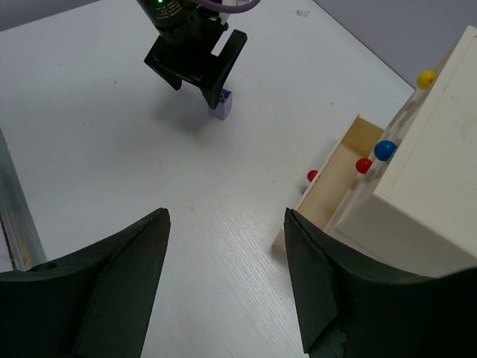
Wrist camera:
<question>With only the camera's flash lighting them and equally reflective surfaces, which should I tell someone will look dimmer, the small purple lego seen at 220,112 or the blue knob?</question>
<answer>The small purple lego.</answer>
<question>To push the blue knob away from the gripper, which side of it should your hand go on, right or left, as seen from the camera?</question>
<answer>Left.</answer>
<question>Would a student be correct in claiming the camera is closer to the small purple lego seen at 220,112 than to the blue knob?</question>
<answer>No.</answer>
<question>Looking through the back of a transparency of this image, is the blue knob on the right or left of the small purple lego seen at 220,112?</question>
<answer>Left.</answer>
